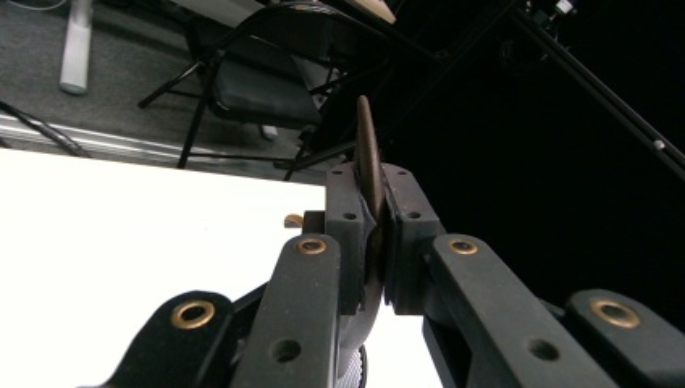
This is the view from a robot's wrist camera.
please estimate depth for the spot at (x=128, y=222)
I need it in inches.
13.7 in
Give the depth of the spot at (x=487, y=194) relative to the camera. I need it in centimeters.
126.9 cm
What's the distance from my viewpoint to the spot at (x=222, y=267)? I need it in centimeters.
37.7 cm
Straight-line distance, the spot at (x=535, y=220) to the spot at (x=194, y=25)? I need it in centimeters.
124.2 cm
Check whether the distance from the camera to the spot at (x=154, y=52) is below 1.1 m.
Nope
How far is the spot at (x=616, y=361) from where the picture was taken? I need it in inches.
2.1 in
